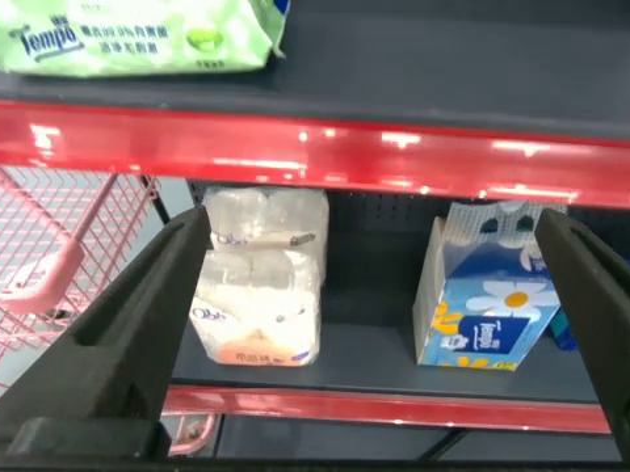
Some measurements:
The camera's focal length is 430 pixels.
Please estimate how far the spot at pixel [252, 320] lies from the red edge strip at [314, 138]. Give it in m. Tell me briefly. About 0.305 metres, straight-line.
Is the red edge strip at [314, 138] less than 0.52 metres away from where the picture was taken? Yes.
What's the depth to the spot at pixel [261, 418]? Give it in m. Answer in a sentence. The depth is 0.916 metres.
Checking: how far is the blue tissue box at [492, 308] from my camera right now? Give it in m. Answer in a sentence. It's about 0.467 metres away.
Find out if the spot at pixel [292, 63] is farther than 0.4 metres from the camera No.
Tell me how far into the scene the spot at pixel [219, 306] sits, measured from the camera. Give it in m. Tell me briefly. Around 0.493 metres.
What distance is the spot at pixel [593, 359] from the camera at? Give it in m. Answer in a sentence. That's 0.094 metres.
